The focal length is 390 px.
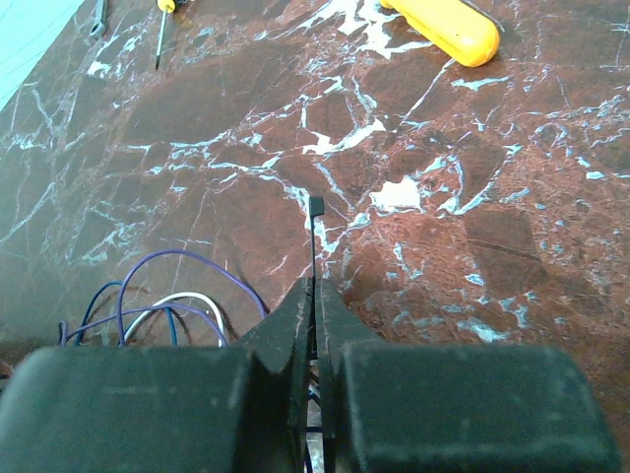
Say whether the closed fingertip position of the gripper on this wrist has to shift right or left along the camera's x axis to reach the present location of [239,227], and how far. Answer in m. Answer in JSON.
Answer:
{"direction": "left", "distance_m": 0.033}

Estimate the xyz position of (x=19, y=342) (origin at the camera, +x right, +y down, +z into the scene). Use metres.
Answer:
(-0.204, 0.070, 0.261)

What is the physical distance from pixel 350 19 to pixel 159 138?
0.149m

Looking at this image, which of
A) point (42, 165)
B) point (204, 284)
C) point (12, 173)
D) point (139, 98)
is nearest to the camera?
point (204, 284)

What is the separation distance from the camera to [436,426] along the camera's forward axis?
0.030 metres

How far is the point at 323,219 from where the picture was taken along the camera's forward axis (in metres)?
0.169

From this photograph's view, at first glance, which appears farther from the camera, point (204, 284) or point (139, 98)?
point (139, 98)

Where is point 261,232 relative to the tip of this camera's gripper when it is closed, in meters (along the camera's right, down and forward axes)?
(-0.021, -0.022, 0.036)

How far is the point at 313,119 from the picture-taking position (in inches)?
7.74

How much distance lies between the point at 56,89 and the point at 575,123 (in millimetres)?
498

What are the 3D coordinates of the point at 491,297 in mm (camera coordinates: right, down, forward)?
(56, 18, 123)

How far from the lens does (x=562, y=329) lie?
0.362 feet

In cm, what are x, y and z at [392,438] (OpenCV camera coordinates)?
(0.6, 1.5, 2.9)

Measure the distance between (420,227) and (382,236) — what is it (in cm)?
1.5

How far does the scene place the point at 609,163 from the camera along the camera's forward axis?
0.396ft

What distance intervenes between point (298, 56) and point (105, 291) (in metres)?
0.181

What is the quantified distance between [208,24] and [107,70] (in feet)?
0.453

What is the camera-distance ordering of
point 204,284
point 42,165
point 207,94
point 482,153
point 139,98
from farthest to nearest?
point 42,165, point 139,98, point 207,94, point 204,284, point 482,153

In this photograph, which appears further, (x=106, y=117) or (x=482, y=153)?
(x=106, y=117)

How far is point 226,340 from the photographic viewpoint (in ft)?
0.560

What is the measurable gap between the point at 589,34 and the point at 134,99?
1.007 feet

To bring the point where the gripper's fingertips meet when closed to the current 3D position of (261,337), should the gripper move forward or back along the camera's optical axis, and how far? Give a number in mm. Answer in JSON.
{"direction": "back", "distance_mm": 63}

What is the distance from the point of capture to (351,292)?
0.489 ft

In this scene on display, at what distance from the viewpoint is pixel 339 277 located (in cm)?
15.4

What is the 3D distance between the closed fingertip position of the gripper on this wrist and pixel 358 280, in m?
0.022

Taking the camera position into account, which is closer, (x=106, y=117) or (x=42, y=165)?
(x=106, y=117)

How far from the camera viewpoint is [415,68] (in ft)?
0.576
